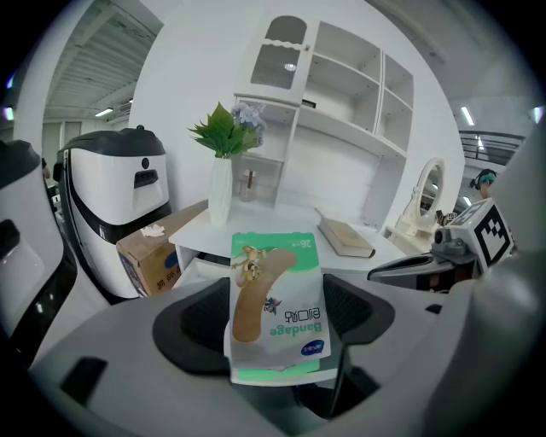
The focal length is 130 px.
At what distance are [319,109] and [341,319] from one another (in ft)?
3.194

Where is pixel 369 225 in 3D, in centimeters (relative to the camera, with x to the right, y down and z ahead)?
(66.2, 6.2, 77.0)

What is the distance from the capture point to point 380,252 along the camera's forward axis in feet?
1.558

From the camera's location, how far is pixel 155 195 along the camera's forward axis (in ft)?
1.826

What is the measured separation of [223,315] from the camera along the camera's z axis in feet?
0.255

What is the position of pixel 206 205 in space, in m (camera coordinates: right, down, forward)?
(-0.405, -0.070, 0.726)

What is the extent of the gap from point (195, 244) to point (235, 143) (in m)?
0.290

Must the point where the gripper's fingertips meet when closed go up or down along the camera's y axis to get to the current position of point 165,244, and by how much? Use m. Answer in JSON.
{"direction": "down", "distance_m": 0.044}

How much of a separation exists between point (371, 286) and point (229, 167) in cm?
39.5

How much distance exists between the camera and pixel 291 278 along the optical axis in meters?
0.095

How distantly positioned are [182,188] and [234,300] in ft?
3.357

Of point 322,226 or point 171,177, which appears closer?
point 322,226

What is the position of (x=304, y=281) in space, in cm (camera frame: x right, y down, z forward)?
(2.4, 5.1, 9.5)

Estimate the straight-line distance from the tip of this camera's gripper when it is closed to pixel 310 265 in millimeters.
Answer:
28

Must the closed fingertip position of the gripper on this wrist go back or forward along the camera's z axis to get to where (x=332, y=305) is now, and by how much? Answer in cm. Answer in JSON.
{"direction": "back", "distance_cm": 3.2}

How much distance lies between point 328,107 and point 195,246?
39.58 inches

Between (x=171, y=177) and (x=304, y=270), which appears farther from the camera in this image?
(x=171, y=177)

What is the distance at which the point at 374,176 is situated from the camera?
806 mm

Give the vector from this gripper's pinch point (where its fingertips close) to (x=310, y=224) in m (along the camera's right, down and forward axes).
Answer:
(0.163, -0.019, 0.485)

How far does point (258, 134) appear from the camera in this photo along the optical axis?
343mm

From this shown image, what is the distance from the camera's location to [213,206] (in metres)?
0.372

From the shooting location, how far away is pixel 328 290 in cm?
8.6

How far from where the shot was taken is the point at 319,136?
712 millimetres

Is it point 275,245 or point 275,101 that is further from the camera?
point 275,101

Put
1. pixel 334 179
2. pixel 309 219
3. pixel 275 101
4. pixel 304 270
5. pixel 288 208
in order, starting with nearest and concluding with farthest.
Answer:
pixel 304 270
pixel 275 101
pixel 309 219
pixel 288 208
pixel 334 179

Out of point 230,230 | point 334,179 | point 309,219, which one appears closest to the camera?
point 230,230

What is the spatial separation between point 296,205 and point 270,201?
21.2 centimetres
